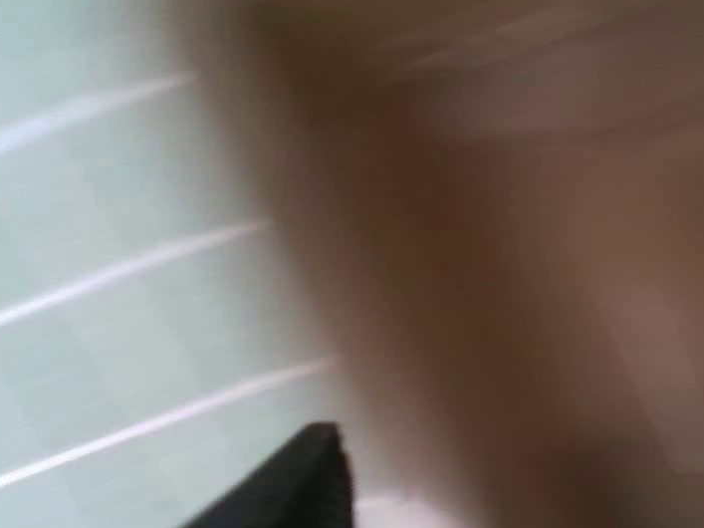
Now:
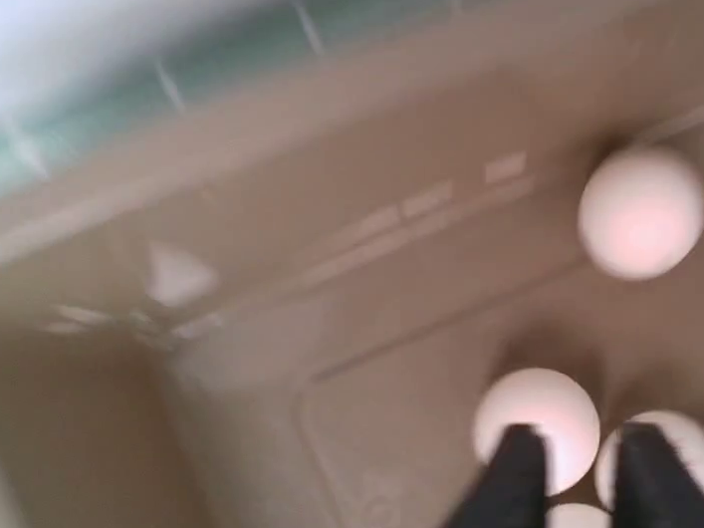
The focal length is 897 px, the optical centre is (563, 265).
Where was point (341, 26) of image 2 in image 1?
out of view
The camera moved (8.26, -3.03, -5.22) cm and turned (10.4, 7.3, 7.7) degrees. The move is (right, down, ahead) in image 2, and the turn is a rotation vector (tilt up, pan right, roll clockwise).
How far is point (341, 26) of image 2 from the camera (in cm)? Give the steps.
Match in image 1: out of view, so can't triangulate
Estimated depth ≈ 29.9 cm
